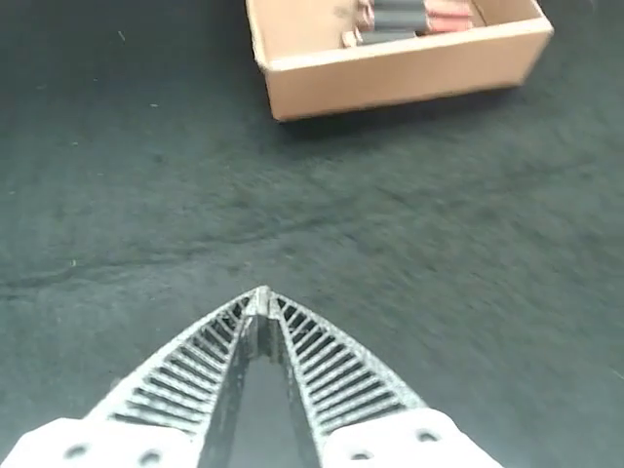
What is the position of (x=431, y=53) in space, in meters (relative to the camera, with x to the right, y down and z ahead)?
(0.062, -0.093, 0.226)

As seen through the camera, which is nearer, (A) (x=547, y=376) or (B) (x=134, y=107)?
(A) (x=547, y=376)

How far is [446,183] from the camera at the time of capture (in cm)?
22.3

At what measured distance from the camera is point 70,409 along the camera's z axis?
17.8cm

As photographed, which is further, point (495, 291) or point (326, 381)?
point (495, 291)

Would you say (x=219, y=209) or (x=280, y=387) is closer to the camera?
(x=280, y=387)

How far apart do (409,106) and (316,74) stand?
5.8 cm

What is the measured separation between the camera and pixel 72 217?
0.219 meters

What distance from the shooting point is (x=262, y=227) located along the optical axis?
0.214m

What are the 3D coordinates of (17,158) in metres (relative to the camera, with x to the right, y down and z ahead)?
(-0.157, -0.041, 0.236)

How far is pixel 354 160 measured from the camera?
23.1cm

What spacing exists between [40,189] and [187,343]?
17.6cm

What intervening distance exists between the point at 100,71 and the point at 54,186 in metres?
0.081

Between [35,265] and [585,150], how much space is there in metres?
0.278

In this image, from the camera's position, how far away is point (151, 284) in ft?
0.662

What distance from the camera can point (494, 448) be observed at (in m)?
0.168

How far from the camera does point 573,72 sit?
25.3cm
